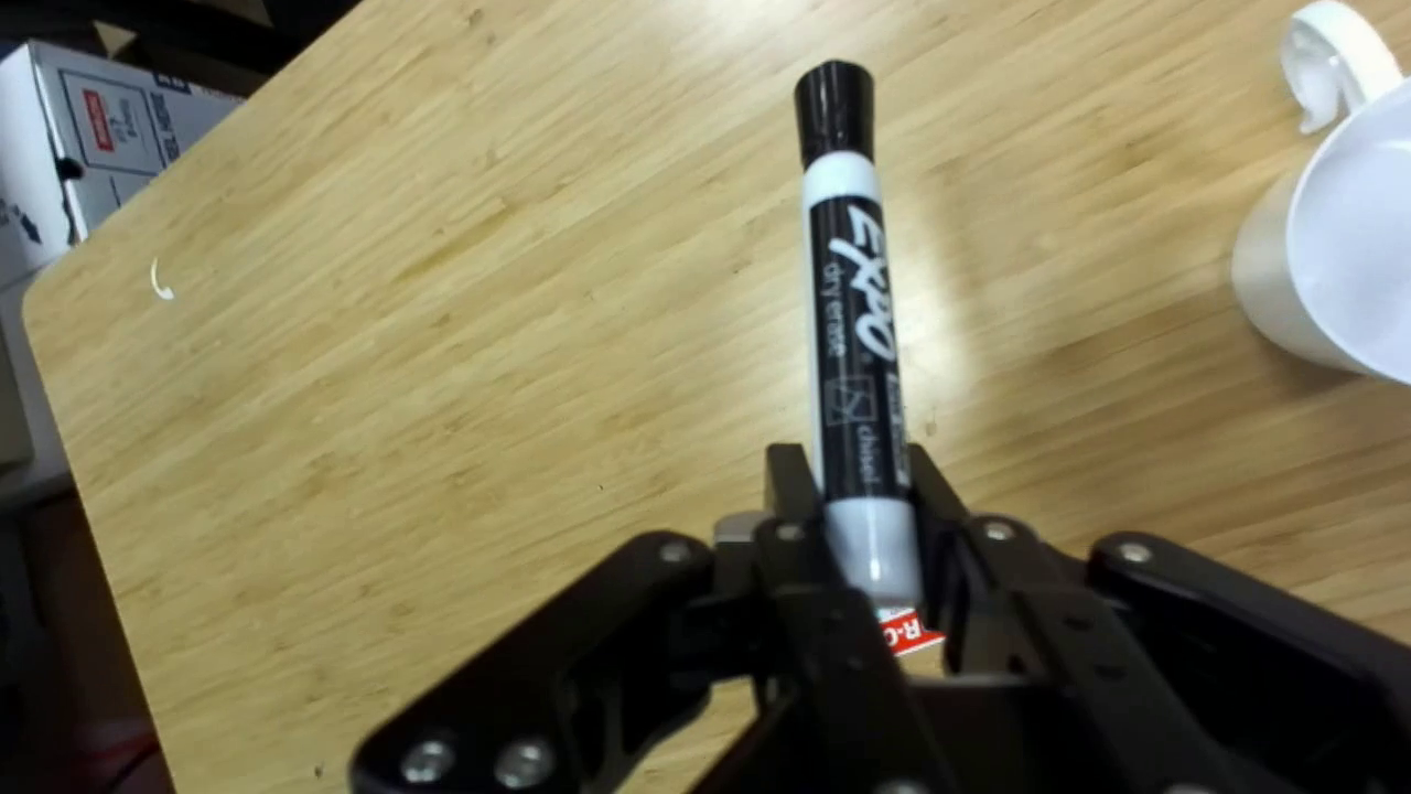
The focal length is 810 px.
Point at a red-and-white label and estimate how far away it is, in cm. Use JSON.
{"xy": [90, 95], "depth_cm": 61.4}
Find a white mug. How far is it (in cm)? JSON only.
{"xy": [1320, 268], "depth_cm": 19.3}
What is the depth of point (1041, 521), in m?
0.29
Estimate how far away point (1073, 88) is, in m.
0.27
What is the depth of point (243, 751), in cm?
45.5
